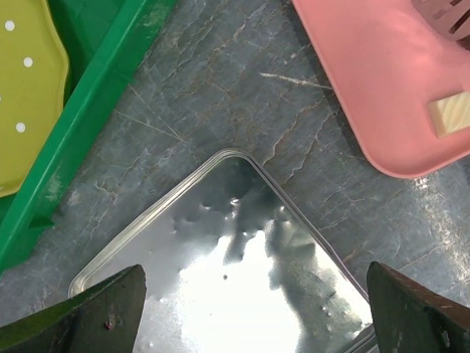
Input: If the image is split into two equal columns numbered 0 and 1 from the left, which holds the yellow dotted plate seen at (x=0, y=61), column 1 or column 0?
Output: column 0
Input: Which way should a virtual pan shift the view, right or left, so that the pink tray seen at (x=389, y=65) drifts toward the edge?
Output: left
